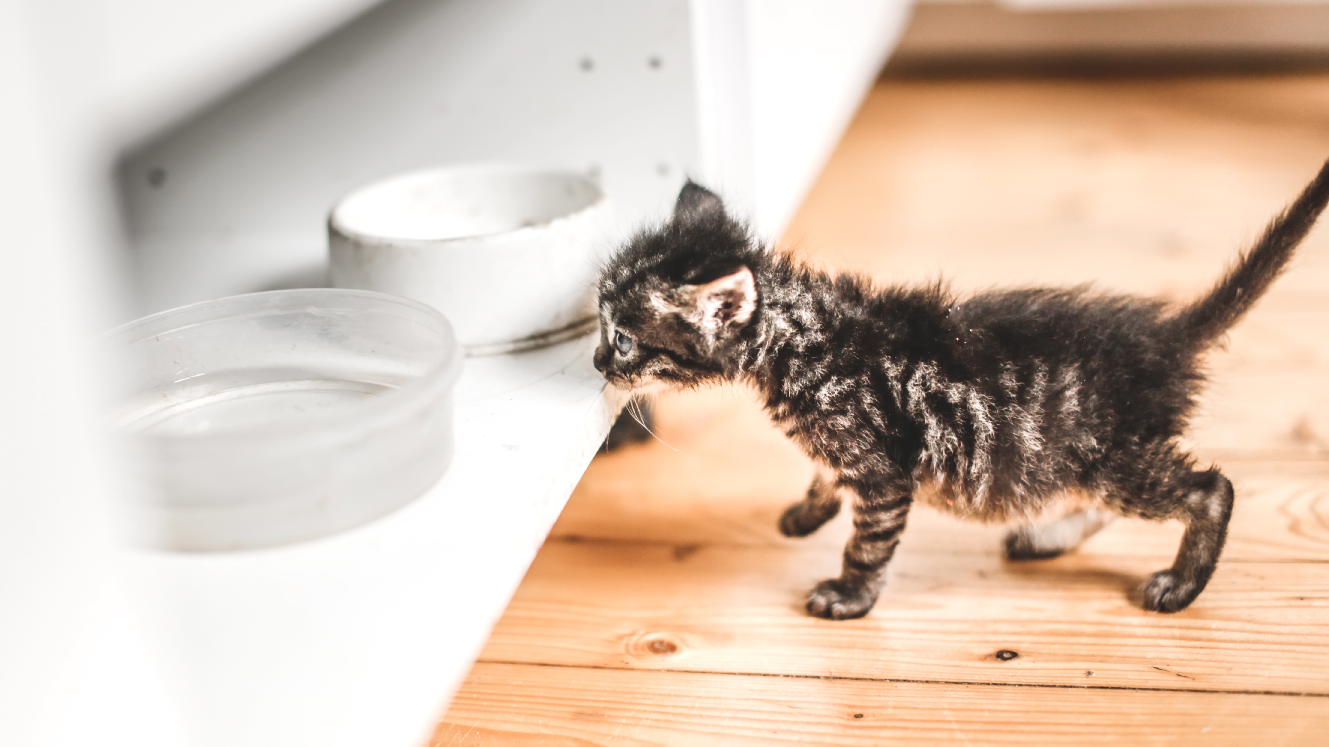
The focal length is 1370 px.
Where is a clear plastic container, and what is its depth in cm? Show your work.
Pixel: (282, 416)
Opposite edges: (125, 453), (457, 374)
Apparent span = sqrt((457 - 125)^2 + (453 - 374)^2) = 341 px
Physical span: about 12.0 cm
Distance from the camera = focal length * physical span / apparent span = 1370 * 12.0 / 341 = 48.2 cm
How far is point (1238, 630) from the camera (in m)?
0.527
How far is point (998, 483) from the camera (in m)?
0.537
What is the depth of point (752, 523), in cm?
63.3
